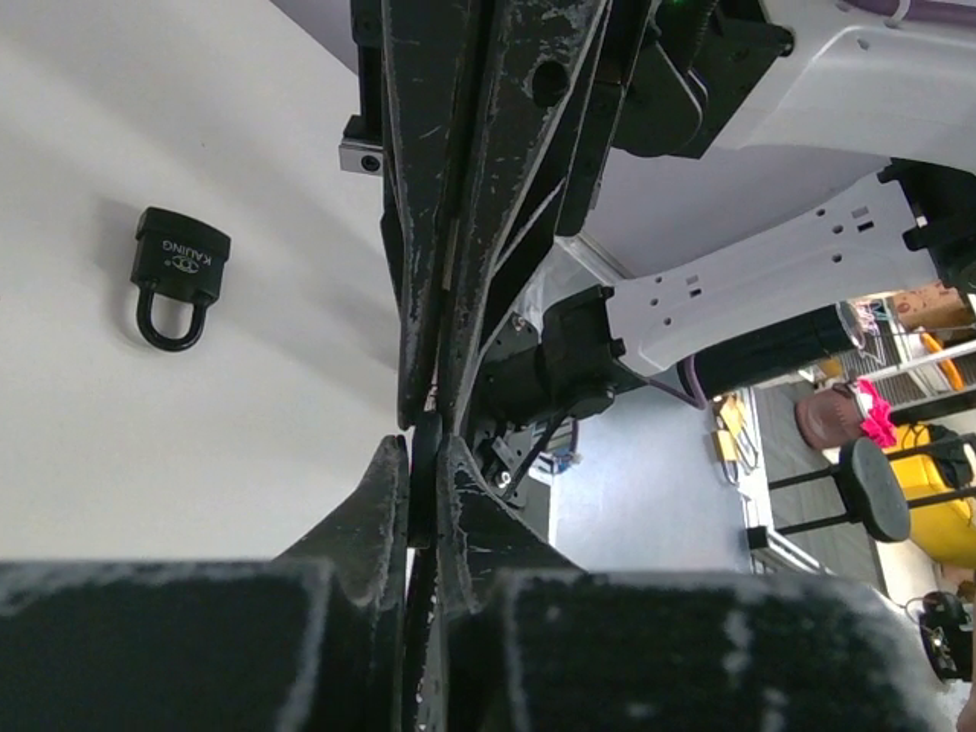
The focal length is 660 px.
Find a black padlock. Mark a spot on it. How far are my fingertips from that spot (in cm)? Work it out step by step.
Where the fingertips would meet: pixel (424, 445), depth ≈ 14.9 cm
Black padlock: pixel (185, 247), depth ≈ 41.7 cm
Forward = object depth - fingertip depth = 41.7 - 14.9 = 26.8 cm
Right of the fingertips ≈ -15.7 cm
Down from the fingertips ≈ -9.4 cm
Straight-line distance = √(forward² + right² + down²) = √(26.8² + (-15.7)² + (-9.4)²) = 32.5 cm
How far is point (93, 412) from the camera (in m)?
0.370
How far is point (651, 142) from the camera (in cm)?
25.3
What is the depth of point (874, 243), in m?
0.380
